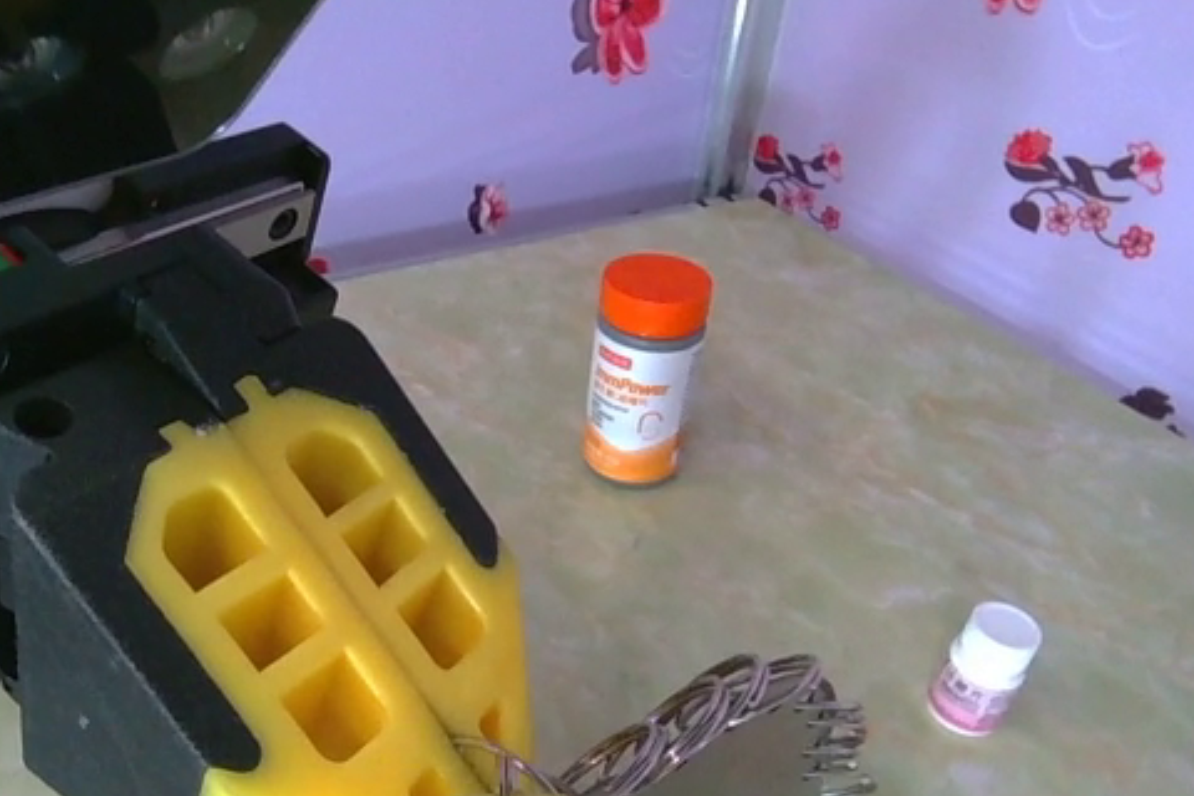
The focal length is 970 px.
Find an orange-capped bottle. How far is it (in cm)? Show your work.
Position in the image: (655, 292)
Opposite edges: (630, 484), (660, 255)
Size in the image = sqrt((660 - 630)**2 + (484 - 255)**2) = 231 px
True size ~ 11.5 cm
Distance from the camera = focal length * true size / size in the image = 970 * 11.5 / 231 = 48.3 cm
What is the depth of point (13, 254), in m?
0.115
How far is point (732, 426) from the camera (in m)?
0.549
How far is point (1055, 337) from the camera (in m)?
0.647
